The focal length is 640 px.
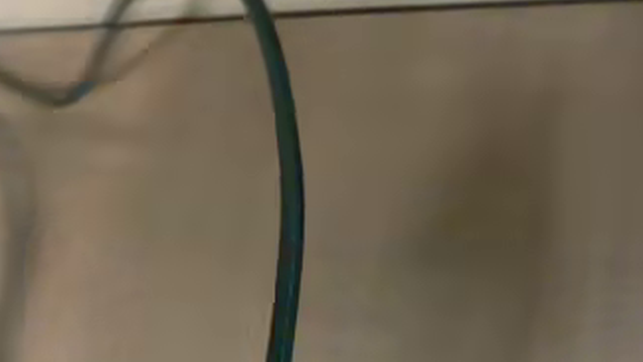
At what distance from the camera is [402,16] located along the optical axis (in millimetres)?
167

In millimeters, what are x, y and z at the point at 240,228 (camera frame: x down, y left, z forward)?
(12, 21, 165)

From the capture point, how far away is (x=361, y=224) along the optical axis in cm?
15.1

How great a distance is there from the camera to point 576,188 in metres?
0.137

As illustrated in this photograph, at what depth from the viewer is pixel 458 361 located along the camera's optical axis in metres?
0.134

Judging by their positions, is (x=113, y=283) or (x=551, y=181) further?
(x=113, y=283)

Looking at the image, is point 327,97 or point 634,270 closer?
point 634,270

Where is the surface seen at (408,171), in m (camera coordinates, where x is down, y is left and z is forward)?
(-0.002, -0.020, 0.151)

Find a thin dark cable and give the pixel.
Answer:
(291, 198)

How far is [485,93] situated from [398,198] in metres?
0.031

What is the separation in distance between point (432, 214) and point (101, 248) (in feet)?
0.312

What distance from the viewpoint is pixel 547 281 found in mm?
133

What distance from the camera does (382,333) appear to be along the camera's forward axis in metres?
0.141

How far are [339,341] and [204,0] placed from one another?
0.107m

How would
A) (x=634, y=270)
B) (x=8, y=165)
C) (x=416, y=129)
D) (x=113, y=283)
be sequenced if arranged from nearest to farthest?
(x=634, y=270)
(x=416, y=129)
(x=113, y=283)
(x=8, y=165)

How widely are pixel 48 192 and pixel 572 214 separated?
5.91 inches

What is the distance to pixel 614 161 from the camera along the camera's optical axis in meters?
0.136

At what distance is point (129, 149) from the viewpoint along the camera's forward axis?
188 mm
